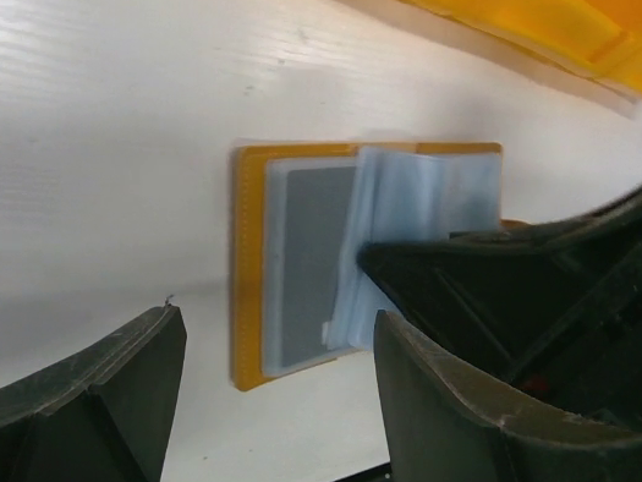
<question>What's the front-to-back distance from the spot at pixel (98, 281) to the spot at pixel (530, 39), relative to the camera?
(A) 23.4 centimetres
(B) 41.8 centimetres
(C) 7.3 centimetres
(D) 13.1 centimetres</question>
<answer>(C)</answer>
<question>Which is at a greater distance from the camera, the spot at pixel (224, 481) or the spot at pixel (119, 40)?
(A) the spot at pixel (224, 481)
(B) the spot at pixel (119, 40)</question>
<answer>(A)</answer>
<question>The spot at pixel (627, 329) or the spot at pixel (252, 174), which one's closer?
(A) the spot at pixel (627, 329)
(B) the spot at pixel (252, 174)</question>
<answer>(A)</answer>
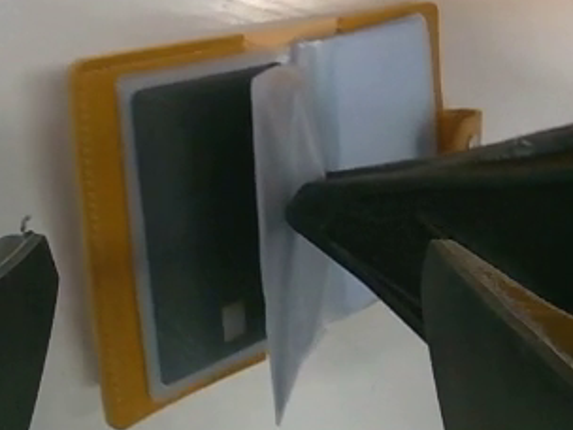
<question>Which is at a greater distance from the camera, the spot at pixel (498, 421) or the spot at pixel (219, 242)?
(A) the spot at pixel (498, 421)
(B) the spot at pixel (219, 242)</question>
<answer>(B)</answer>
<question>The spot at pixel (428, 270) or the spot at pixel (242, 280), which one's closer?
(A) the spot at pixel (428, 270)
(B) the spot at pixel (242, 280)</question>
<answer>(A)</answer>
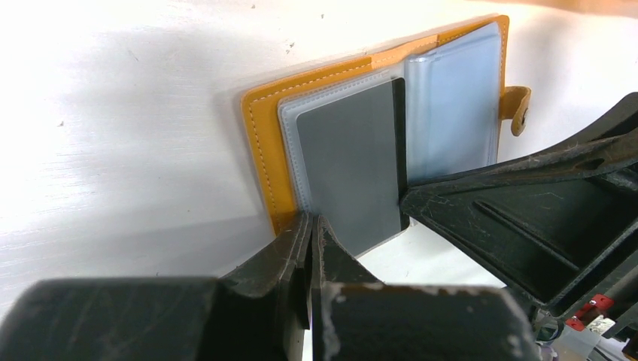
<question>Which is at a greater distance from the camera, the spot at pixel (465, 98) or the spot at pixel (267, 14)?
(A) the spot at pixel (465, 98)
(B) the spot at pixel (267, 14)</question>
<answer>(A)</answer>
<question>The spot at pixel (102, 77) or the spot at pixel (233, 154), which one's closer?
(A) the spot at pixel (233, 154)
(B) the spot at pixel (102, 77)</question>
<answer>(B)</answer>
